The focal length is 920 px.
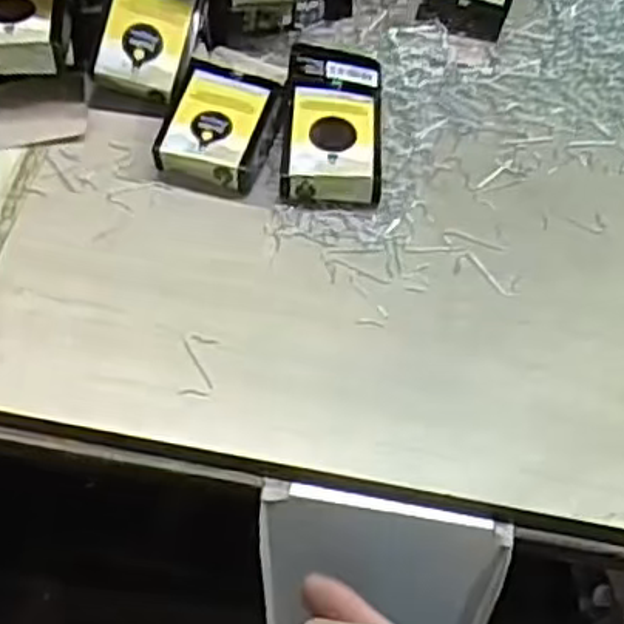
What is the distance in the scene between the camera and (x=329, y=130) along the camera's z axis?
20.41 inches

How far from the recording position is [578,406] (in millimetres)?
450

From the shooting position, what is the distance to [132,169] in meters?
0.526

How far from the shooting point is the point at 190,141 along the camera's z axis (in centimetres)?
51.4

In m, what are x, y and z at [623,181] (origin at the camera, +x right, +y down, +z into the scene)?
(0.178, -0.074, 0.540)

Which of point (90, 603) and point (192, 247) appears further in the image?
point (90, 603)

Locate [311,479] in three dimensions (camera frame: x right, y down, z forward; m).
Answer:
(0.000, 0.080, 0.435)

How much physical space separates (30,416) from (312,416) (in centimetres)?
13.6

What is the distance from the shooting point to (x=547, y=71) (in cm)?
58.9

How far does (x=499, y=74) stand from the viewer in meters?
0.585

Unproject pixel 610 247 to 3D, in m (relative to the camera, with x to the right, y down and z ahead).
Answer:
(0.163, -0.035, 0.510)

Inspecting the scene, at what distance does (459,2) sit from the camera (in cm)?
59.7

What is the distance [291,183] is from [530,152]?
0.481ft

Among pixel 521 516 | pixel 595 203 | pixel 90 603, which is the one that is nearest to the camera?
pixel 521 516

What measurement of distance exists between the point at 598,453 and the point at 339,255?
16.8 centimetres

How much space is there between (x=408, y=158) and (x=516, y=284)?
0.104m

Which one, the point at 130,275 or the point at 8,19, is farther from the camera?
the point at 8,19

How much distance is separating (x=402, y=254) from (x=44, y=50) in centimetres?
23.2

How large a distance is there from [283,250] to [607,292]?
17.3 cm

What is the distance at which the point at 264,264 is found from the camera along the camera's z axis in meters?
0.493

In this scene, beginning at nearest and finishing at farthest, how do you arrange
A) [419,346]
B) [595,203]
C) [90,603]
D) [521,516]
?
[521,516]
[419,346]
[595,203]
[90,603]

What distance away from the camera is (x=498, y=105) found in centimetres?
57.0
